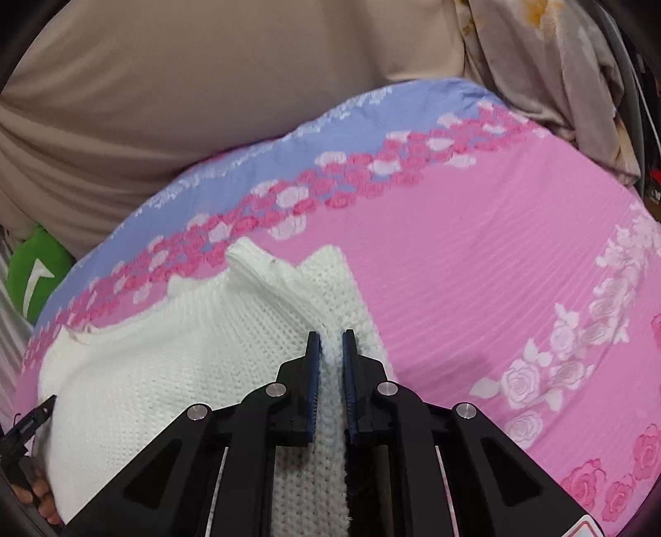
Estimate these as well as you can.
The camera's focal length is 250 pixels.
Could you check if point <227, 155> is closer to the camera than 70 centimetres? yes
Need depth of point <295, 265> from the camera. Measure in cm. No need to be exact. 19 centimetres, roughly.
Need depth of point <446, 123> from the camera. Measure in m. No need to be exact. 0.30 metres, roughly.
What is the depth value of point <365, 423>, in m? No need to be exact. About 0.07 metres from the camera.
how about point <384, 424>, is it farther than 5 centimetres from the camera yes
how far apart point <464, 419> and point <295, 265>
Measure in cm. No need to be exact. About 16 centimetres.
